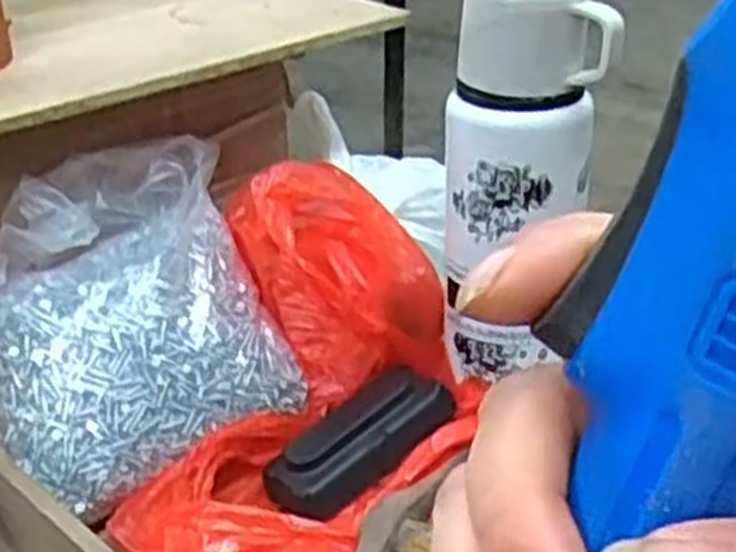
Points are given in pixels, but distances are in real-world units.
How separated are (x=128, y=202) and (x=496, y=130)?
0.220m

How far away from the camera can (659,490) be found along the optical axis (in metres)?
0.151

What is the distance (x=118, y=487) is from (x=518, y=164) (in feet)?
0.855

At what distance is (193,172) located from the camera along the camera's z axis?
60.2 cm

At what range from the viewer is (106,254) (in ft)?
1.874

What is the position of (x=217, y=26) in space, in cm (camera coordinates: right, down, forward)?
(-9.4, -15.6, 63.7)

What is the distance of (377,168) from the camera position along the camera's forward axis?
0.726m

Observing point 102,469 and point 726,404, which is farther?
point 102,469

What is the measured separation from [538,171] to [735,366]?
37.3 cm

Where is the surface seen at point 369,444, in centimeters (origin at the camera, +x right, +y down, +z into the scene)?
(0.1, 8.9, 54.3)

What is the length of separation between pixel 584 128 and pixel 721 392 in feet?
1.262

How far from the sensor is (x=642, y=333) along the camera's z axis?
0.495ft

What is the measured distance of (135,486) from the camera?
0.528 metres

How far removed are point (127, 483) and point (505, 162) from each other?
0.252m

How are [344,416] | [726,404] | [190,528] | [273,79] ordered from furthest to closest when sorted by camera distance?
[273,79], [344,416], [190,528], [726,404]

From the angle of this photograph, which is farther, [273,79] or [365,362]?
[273,79]

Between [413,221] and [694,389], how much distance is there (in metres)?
0.535

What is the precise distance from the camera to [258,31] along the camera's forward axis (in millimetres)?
624

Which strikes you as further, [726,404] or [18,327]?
[18,327]

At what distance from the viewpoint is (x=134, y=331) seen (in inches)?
20.88

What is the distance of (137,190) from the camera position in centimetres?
58.8

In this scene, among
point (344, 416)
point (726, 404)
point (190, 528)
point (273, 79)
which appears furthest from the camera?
point (273, 79)

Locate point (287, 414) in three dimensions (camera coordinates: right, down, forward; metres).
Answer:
(-0.045, 0.078, 0.579)
